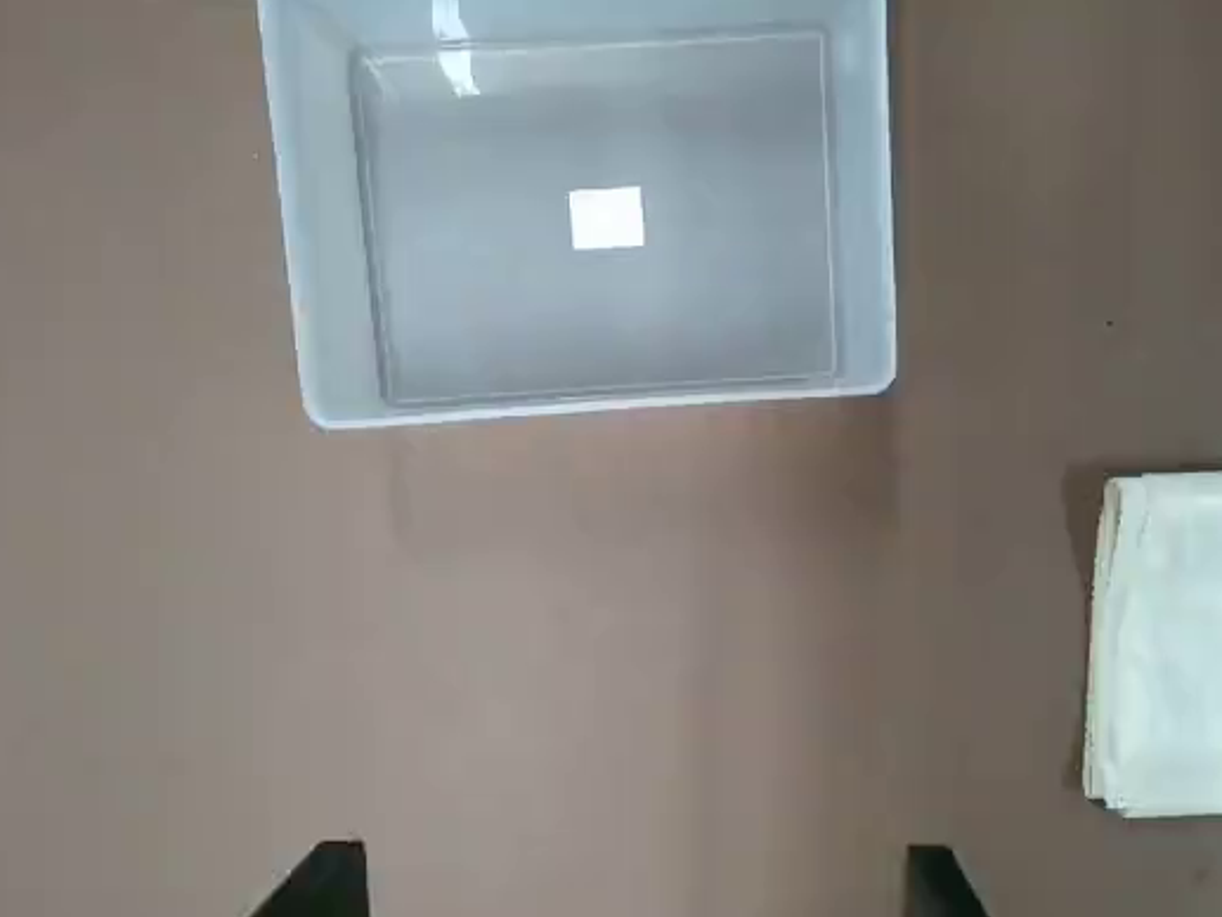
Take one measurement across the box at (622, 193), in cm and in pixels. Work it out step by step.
Real size ≈ 32.9 cm
Edge pixels: (281, 205), (889, 185)
Size in pixels = √((889 - 281)² + (205 - 185)²) = 608 px
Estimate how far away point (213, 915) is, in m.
0.64
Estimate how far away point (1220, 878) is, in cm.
64.7
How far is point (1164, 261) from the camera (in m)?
0.59
